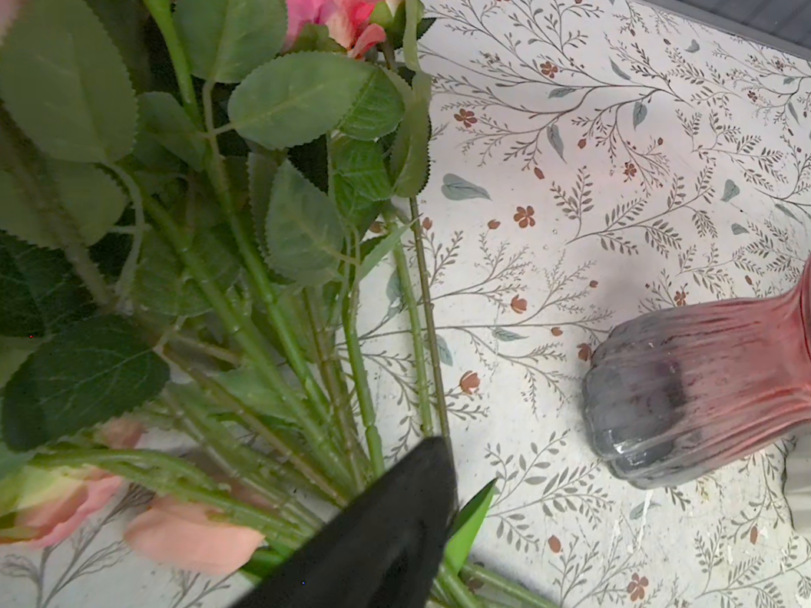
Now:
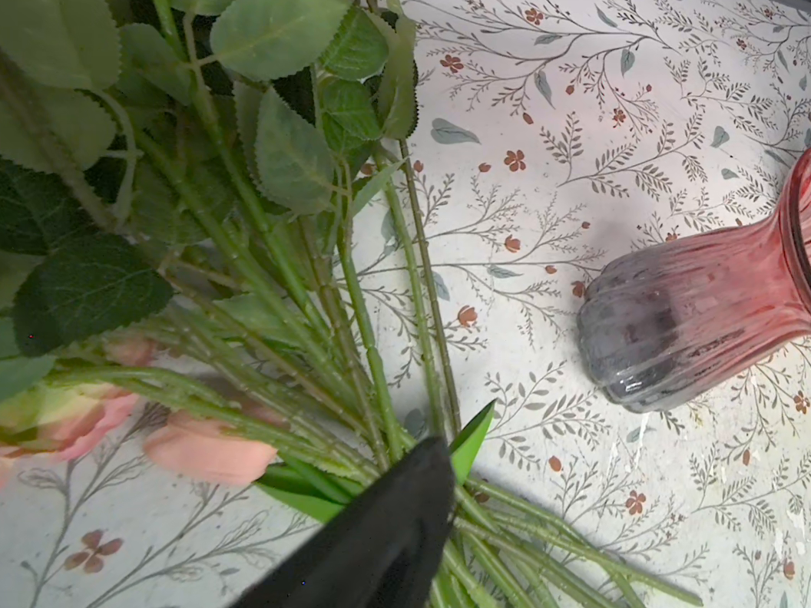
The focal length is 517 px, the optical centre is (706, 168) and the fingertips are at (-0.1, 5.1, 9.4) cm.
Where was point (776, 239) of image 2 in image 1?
[795, 321]
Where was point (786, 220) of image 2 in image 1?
[808, 302]
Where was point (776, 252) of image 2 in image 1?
[795, 335]
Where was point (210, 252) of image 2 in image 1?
[211, 321]
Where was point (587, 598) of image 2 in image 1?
out of view
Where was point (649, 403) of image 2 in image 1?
[655, 479]
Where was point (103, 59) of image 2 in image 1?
[119, 129]
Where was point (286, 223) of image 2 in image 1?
[292, 294]
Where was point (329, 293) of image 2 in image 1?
[330, 367]
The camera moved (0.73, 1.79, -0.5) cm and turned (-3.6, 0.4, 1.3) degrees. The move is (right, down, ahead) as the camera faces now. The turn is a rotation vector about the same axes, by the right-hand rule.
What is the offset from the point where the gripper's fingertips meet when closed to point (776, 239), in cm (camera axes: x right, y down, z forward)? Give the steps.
Match in image 1: (795, 321)
Lens distortion: small, but non-square pixels can throw off triangulation
Depth by eye ≈ 22.7 cm
Right of the camera ≈ 3.1 cm
Down from the camera ≈ 2.9 cm
From the fingertips = (right, down, depth) − fingertips = (3.1, 2.9, 22.7) − (-0.1, 5.1, 9.4) = (3.2, -2.2, 13.3) cm
Between the fingers? no
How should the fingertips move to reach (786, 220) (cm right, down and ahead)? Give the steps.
Match in image 1: (808, 302)
Lens distortion: small, but non-square pixels can throw off triangulation
Depth by eye ≈ 21.5 cm
Right of the camera ≈ 3.3 cm
Down from the camera ≈ 2.0 cm
From the fingertips = (right, down, depth) − fingertips = (3.3, 2.0, 21.5) − (-0.1, 5.1, 9.4) = (3.4, -3.1, 12.1) cm
Between the fingers? no
